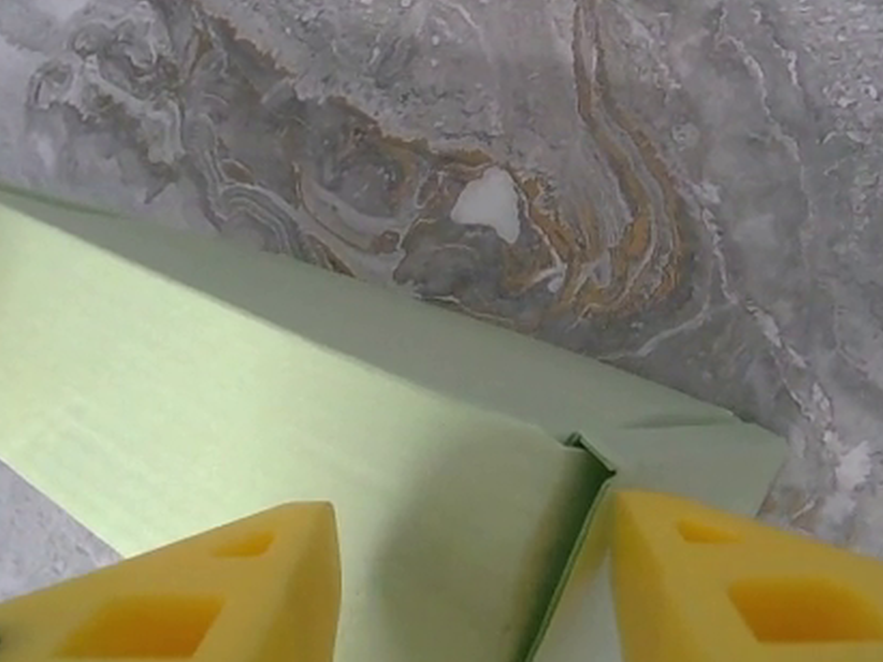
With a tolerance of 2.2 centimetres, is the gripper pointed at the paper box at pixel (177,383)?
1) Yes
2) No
2)
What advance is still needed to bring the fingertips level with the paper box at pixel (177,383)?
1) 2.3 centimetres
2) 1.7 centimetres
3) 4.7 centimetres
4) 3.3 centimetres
4)
